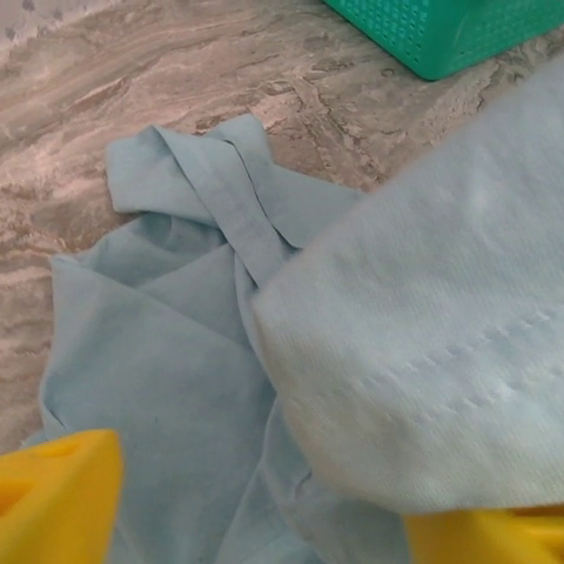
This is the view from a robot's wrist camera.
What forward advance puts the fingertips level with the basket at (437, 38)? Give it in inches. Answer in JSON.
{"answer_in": 13.8}
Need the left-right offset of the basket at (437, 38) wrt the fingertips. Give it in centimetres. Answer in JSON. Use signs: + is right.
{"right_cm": 14.5}
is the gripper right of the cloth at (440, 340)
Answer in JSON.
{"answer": false}
